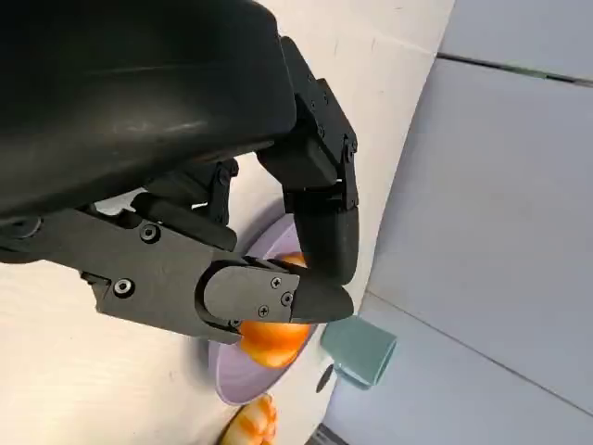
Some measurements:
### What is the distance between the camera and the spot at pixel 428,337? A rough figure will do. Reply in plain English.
The z-distance from the camera to the spot at pixel 428,337 is 24 inches.

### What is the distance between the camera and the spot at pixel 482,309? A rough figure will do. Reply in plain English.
The z-distance from the camera to the spot at pixel 482,309 is 21 inches.

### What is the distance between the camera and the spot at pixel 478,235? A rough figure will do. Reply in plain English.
The z-distance from the camera to the spot at pixel 478,235 is 20 inches.

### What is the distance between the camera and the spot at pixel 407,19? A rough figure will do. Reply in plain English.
The z-distance from the camera to the spot at pixel 407,19 is 15 inches.

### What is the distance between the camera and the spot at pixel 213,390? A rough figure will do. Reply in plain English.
The z-distance from the camera to the spot at pixel 213,390 is 13 inches.

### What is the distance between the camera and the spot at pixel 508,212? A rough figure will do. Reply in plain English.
The z-distance from the camera to the spot at pixel 508,212 is 19 inches.

